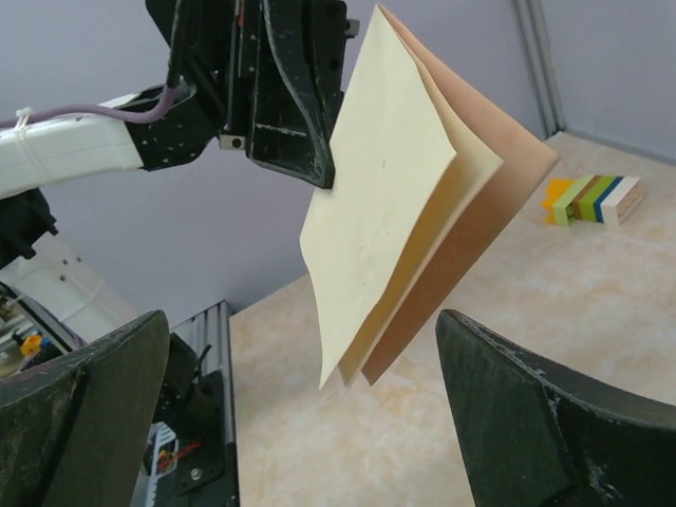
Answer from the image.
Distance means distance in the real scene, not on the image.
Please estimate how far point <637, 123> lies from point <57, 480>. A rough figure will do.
~84 centimeters
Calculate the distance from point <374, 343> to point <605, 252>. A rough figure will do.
~51 centimeters
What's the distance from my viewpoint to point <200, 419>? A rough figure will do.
~61 centimeters
